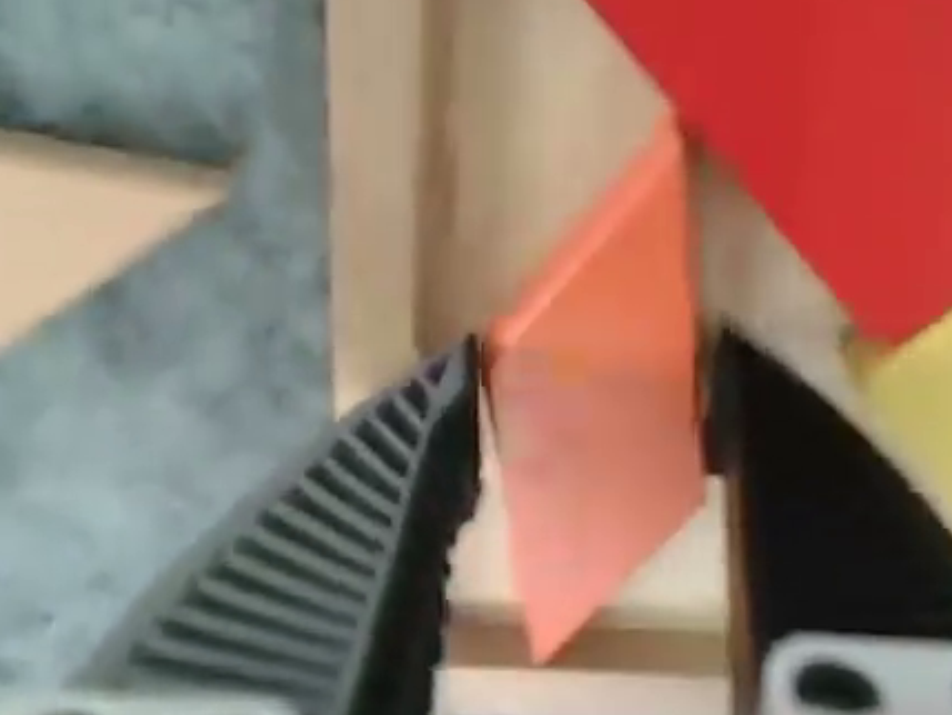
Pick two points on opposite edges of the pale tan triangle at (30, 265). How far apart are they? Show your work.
Real span ≈ 2.3 cm
Edges: (18, 335), (54, 141)
Span in pixels = sqrt((54 - 18)^2 + (335 - 141)^2) = 197 px
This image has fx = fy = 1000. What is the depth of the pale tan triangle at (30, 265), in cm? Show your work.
Depth = focal length * real span / span in pixels = 1000 * 2.3 / 197 = 11.7 cm
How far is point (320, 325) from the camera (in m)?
0.126
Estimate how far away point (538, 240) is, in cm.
12.3
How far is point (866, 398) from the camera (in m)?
0.128
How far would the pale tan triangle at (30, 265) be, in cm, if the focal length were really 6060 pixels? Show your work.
Depth = focal length * real span / span in pixels = 6060 * 2.3 / 197 = 70.8 cm
